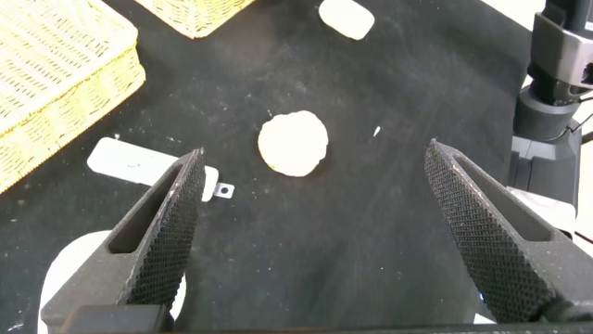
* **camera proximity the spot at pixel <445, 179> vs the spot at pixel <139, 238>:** the spot at pixel <139, 238>
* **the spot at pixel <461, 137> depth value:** 17.6 in
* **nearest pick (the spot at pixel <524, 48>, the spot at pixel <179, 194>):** the spot at pixel <179, 194>
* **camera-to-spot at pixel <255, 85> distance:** 15.8 in
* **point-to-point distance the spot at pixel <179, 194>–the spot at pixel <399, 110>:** 16.1 in
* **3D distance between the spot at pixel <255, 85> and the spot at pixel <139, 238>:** 13.5 in
